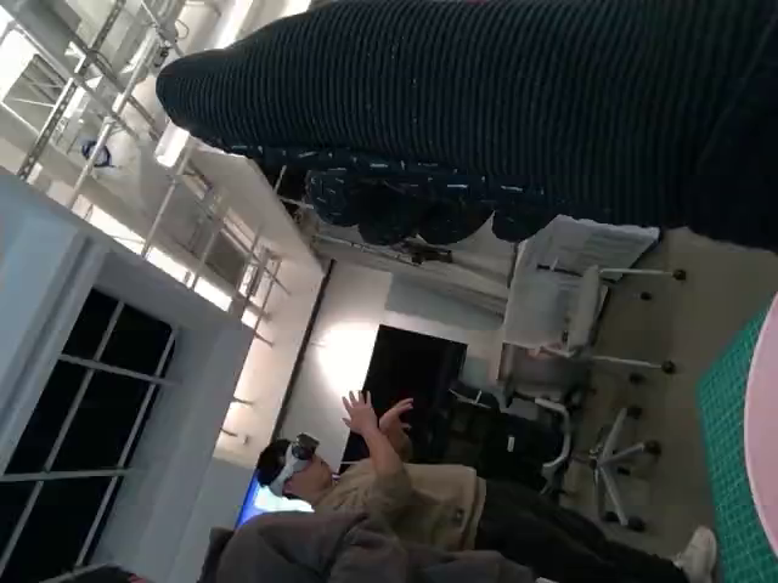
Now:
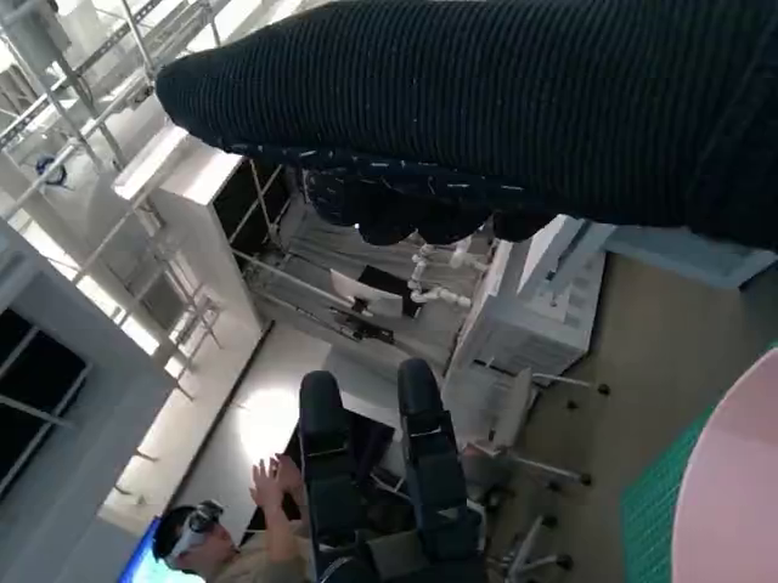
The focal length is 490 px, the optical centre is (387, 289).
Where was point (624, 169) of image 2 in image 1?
on the gripper
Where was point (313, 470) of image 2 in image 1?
moved
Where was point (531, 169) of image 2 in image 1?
on the gripper
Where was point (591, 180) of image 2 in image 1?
on the gripper
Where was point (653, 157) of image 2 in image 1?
on the gripper
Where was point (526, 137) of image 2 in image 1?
on the gripper
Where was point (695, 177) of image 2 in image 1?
on the gripper
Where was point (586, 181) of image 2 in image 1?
on the gripper
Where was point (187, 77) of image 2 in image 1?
on the gripper
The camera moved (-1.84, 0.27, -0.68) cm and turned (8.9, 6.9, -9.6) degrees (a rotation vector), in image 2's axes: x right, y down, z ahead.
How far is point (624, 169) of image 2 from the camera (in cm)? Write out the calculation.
Match in image 1: it moves with the camera, so can't triangulate
Estimated depth ≈ 6.7 cm
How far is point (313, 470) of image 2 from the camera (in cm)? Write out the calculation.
Match in image 1: it moved, so can't triangulate
Estimated depth ≈ 13.6 cm
